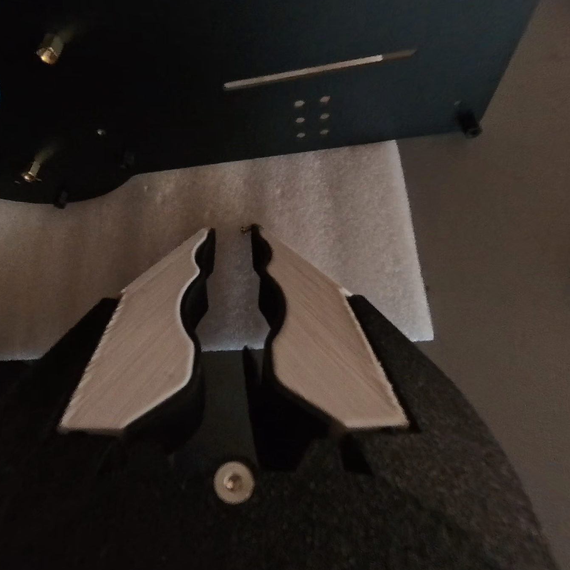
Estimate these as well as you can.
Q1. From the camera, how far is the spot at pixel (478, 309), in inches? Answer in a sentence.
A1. In camera coordinates, the spot at pixel (478, 309) has a depth of 5.4 in.

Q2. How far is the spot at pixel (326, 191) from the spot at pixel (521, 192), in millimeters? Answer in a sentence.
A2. The spot at pixel (521, 192) lies at a distance from the spot at pixel (326, 191) of about 73 mm.

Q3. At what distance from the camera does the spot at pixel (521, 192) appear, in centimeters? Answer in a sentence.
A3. The range from the camera to the spot at pixel (521, 192) is 14.3 cm.

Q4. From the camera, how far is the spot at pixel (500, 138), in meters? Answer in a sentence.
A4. The spot at pixel (500, 138) lies at roughly 0.149 m from the camera.

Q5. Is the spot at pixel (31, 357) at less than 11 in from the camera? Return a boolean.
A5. true

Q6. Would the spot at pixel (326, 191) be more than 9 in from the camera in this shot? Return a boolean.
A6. false

